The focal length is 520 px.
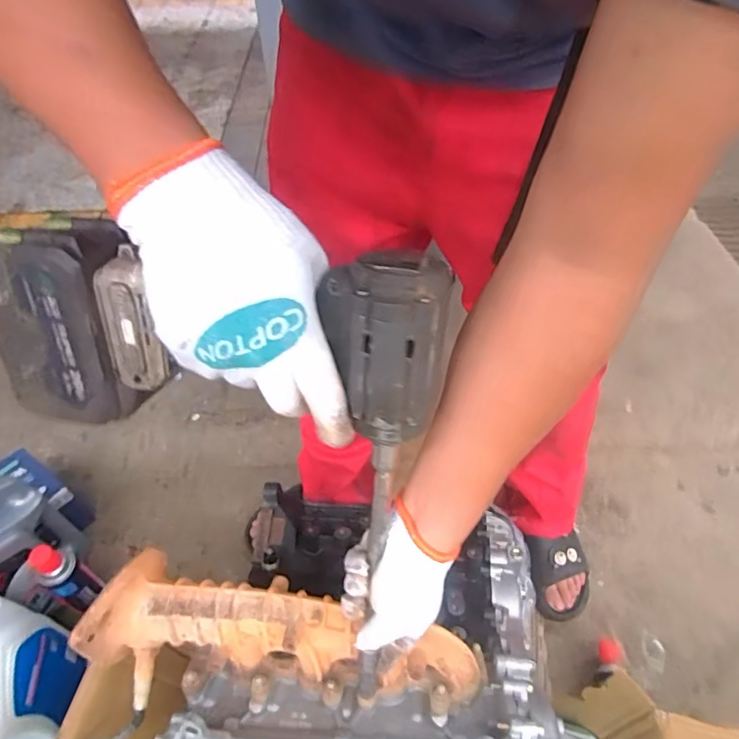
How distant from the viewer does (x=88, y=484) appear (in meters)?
1.076

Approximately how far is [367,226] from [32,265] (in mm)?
341

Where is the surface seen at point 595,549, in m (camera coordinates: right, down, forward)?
(0.419, 0.336, 0.923)

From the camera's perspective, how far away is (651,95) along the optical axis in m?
0.232

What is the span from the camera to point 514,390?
32.4 centimetres

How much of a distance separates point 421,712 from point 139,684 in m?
0.284

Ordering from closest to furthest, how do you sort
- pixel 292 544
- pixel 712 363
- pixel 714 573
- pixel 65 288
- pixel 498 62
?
pixel 65 288, pixel 498 62, pixel 292 544, pixel 714 573, pixel 712 363

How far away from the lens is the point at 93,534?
1002 mm

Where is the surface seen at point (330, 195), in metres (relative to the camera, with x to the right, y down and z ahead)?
(-0.039, -0.173, 0.558)

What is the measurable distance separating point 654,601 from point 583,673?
0.627ft

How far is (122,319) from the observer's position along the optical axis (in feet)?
1.056

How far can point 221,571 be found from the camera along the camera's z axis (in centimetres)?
93.1

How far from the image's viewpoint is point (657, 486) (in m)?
1.011

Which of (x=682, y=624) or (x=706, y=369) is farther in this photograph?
(x=706, y=369)

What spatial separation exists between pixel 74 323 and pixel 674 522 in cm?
103.9

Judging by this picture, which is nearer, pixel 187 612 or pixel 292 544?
pixel 187 612

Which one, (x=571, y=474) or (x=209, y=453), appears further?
(x=209, y=453)

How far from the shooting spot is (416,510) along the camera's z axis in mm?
393

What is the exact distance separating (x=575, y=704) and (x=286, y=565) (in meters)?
0.414

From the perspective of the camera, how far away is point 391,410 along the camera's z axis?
0.315 meters

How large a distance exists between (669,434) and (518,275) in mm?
971

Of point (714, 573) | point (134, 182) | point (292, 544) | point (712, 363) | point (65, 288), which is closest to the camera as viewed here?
point (134, 182)

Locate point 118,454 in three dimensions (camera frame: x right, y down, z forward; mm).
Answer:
(-527, 184, 1106)
